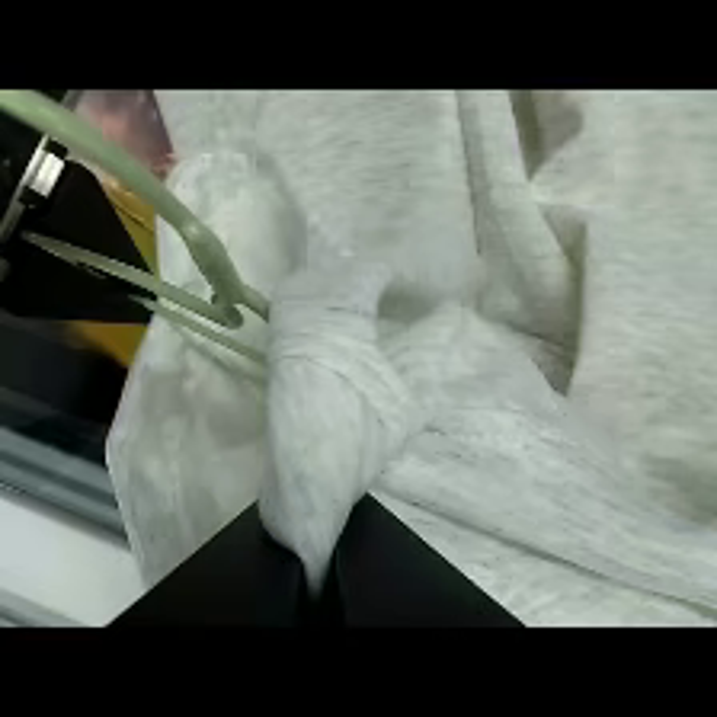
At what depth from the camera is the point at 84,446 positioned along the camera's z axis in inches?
19.96

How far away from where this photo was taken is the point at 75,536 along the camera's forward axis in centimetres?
51.8

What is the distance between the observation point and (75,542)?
0.52m

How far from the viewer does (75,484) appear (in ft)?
1.69

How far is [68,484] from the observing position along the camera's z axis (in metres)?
0.52

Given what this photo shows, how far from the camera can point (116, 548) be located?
513mm

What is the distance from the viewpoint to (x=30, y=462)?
0.52 m

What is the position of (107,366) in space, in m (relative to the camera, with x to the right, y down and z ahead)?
(-0.137, -0.021, 0.492)

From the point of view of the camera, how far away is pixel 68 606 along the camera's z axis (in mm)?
518

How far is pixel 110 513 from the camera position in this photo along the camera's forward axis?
51.3 cm
